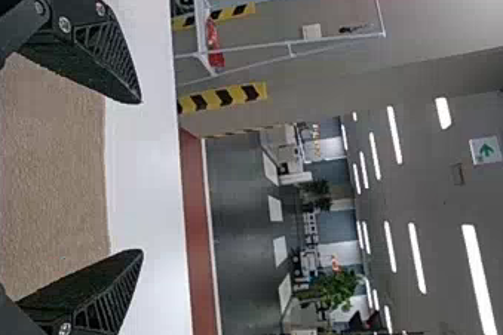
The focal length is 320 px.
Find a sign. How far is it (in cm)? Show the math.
Position in the image: (487, 153)
Edge pixels: (472, 153), (500, 148)
Apparent size = sqrt((500 - 472)^2 + (153 - 148)^2) = 28 px
Real size ≈ 23.1 cm
Distance from the camera = focal length * real size / apparent size = 320 * 23.1 / 28 = 264.0 cm
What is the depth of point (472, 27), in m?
2.011
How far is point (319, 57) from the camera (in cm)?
217.3
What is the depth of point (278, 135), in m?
7.461
